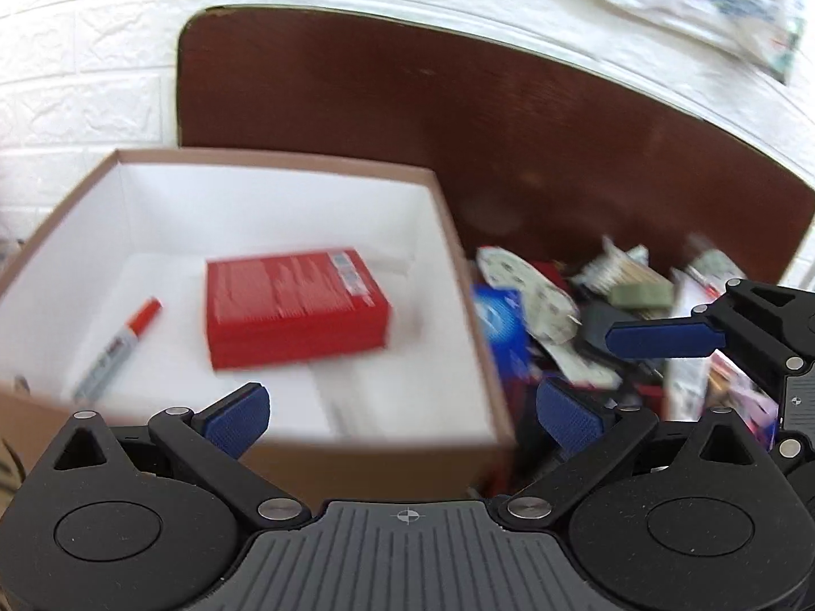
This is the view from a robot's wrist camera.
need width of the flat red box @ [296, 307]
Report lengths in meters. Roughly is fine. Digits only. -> 0.14
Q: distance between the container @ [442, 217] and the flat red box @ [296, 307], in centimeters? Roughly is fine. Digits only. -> 13
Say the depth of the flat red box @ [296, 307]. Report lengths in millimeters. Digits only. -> 303
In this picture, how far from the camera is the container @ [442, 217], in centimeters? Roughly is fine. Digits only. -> 32
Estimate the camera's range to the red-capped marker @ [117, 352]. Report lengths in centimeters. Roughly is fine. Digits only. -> 29
